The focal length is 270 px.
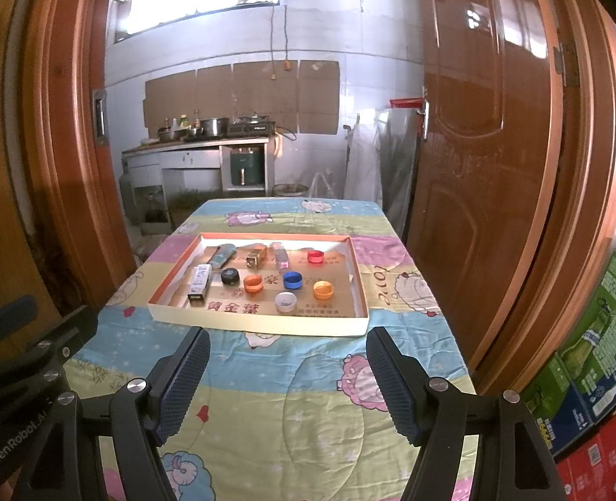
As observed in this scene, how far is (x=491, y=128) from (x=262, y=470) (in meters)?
0.826

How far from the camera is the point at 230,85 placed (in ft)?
6.310

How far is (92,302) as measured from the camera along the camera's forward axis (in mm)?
332

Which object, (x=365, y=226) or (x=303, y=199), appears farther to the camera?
(x=303, y=199)

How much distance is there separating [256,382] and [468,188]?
2.570 feet

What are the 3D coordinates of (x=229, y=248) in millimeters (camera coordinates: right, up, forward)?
(-151, 4, 499)

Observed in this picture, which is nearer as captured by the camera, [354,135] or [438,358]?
[438,358]

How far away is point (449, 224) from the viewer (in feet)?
2.780

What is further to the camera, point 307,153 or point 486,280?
point 307,153

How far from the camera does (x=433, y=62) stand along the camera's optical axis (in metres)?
0.822

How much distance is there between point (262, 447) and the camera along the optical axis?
0.650 ft

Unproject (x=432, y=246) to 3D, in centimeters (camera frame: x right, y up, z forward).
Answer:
(50.6, 1.8, 100.8)

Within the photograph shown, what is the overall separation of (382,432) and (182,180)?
2.269 meters

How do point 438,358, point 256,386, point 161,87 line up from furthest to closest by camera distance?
point 161,87
point 438,358
point 256,386

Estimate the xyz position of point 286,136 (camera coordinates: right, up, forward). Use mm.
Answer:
(-167, 968, 2129)

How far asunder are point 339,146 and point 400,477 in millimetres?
2294

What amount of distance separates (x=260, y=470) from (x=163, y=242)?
1.667 feet

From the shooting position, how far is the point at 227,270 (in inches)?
16.77

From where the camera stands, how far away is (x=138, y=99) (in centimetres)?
191.5

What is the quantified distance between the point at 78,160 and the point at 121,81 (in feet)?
8.734

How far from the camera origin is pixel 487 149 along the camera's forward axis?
0.576 meters

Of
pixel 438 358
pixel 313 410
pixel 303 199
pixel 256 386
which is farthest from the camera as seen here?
pixel 303 199

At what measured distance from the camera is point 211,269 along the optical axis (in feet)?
1.440
